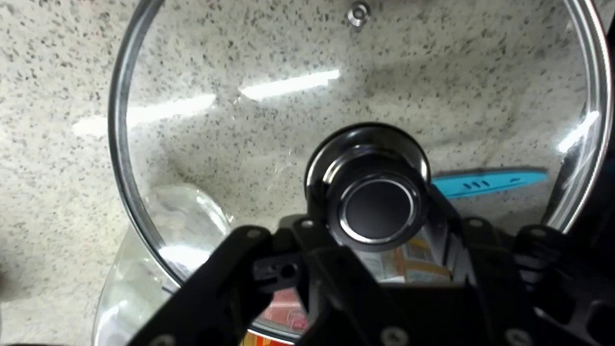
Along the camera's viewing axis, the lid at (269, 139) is 289 mm out.
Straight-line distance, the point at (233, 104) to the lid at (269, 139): 42 mm.
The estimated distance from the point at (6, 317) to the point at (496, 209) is 674 mm.
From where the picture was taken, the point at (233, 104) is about 265 mm away.
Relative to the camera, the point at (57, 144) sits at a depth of 293 mm.
